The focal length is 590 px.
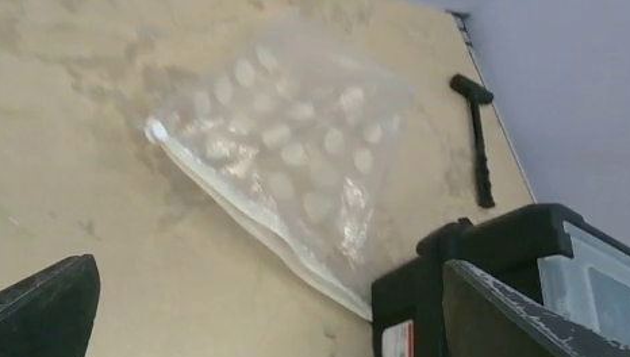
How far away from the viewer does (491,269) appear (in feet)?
1.474

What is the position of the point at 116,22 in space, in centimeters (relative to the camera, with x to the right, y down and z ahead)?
(-18.4, -14.5, 53.3)

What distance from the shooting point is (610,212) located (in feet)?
2.691

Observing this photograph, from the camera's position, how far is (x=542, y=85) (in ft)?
2.953

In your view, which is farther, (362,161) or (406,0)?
(406,0)

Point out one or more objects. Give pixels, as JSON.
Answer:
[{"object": "black toolbox", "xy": [554, 295]}]

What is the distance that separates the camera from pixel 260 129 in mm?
583

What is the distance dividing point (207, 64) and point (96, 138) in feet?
0.503

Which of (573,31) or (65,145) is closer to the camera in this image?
(65,145)

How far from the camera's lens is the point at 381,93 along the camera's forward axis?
2.401 feet

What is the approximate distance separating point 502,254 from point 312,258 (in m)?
0.158

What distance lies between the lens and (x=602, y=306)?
410 millimetres

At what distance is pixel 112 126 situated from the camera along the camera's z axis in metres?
0.483

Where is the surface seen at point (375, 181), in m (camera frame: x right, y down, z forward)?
(0.066, 0.004, 0.652)

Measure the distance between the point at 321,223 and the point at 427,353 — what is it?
171 mm

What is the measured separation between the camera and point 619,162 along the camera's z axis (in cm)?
81.1

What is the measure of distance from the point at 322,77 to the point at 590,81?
16.53 inches
